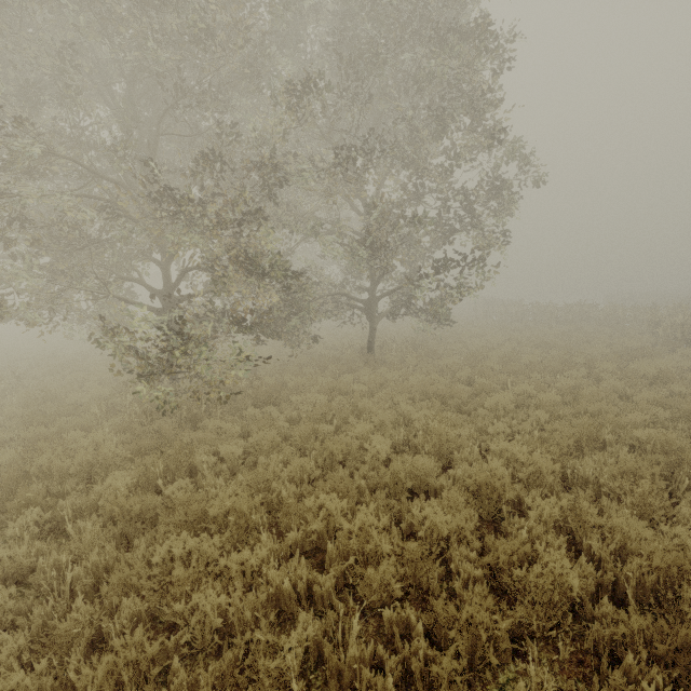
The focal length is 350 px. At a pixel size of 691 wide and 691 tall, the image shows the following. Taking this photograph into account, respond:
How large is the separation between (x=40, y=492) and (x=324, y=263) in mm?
24004

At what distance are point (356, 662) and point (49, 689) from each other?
2.52 m

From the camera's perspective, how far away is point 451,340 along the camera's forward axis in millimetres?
19047

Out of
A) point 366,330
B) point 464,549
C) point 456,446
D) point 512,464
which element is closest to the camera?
point 464,549

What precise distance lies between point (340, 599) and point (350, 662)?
2.99 feet

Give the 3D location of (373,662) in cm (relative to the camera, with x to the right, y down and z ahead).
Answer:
(25, 283, 309)

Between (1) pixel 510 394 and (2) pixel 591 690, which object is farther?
(1) pixel 510 394

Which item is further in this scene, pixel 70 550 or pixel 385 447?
pixel 385 447

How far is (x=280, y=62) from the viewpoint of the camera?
29.9ft

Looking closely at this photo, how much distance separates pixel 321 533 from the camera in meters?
4.43

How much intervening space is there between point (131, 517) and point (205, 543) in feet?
6.38

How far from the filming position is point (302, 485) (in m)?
5.64

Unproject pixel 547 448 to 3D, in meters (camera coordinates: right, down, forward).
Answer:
(3.41, 1.74, 5.82)

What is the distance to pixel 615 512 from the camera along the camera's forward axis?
4.68 m

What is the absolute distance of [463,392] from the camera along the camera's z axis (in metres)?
9.53

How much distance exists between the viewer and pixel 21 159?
7.45 m

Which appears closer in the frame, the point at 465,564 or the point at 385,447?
the point at 465,564

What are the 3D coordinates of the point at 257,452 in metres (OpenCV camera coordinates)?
(-1.69, 2.07, 6.65)

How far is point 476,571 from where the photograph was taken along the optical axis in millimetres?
3703

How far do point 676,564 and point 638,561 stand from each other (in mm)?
330

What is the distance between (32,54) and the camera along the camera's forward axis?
7.46 metres

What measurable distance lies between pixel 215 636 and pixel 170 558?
1263mm

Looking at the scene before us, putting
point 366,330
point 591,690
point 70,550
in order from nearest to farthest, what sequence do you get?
1. point 591,690
2. point 70,550
3. point 366,330
